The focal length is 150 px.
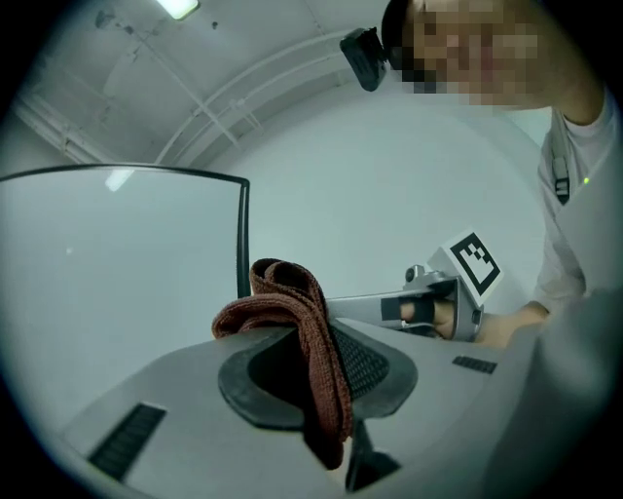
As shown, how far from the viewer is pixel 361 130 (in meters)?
0.759

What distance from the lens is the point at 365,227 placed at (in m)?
0.553

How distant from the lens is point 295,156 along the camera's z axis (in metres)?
0.893

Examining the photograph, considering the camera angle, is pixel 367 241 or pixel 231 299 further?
pixel 367 241

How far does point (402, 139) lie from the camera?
2.032ft

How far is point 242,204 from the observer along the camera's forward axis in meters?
0.275

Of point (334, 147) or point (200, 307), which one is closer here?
point (200, 307)

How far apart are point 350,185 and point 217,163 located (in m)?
1.708

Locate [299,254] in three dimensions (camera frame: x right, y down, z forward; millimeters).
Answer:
(-63, 27, 627)

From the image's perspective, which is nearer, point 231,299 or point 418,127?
point 231,299

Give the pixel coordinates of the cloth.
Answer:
(310, 335)

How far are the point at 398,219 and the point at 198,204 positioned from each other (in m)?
0.607

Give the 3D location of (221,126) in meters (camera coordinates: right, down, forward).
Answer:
(-0.839, -1.112, 0.968)

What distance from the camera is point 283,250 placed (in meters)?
0.668

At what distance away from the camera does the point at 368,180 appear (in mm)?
618

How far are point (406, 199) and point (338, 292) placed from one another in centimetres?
46.0

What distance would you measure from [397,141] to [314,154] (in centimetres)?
48.7

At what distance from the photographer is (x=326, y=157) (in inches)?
30.45
